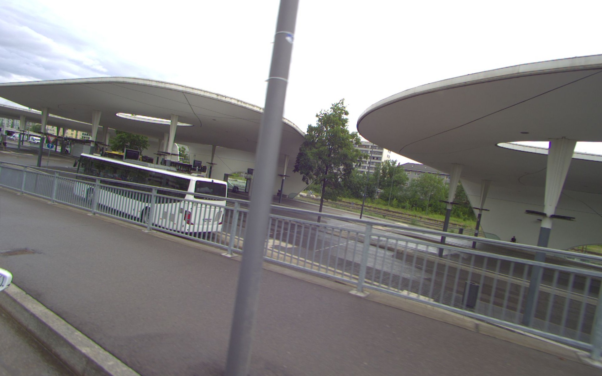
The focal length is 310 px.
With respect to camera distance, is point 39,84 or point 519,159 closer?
point 519,159

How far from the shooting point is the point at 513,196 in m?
37.2

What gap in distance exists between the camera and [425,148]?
18.1 meters

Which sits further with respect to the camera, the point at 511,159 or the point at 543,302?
the point at 511,159

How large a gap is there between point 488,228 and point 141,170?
1542 inches

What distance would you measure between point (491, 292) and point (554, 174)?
7074 millimetres

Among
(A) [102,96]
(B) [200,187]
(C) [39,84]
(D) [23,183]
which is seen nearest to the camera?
(D) [23,183]

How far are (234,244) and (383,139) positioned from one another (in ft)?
35.0

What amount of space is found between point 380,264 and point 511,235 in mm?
29007

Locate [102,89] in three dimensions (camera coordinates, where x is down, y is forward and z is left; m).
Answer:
(-6.59, 19.86, 12.84)

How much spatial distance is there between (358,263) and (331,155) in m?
11.8

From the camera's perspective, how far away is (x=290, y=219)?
4974mm

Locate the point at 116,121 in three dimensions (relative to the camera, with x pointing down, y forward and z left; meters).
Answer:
(-8.81, 37.60, 22.59)

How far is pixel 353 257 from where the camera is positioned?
18.6 meters

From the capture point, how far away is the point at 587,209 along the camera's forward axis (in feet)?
111

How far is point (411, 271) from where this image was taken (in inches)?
688

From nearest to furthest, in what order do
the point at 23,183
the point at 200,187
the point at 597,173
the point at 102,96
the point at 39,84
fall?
1. the point at 23,183
2. the point at 200,187
3. the point at 597,173
4. the point at 102,96
5. the point at 39,84

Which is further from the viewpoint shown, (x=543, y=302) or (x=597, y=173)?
(x=597, y=173)

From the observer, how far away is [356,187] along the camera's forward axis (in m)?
27.3

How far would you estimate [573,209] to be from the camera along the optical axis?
34.5m

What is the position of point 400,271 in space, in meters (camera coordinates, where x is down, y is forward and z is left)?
(3.98, 17.16, -5.46)

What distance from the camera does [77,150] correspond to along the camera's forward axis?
70.5 m

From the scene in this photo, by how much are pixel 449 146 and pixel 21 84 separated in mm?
32786
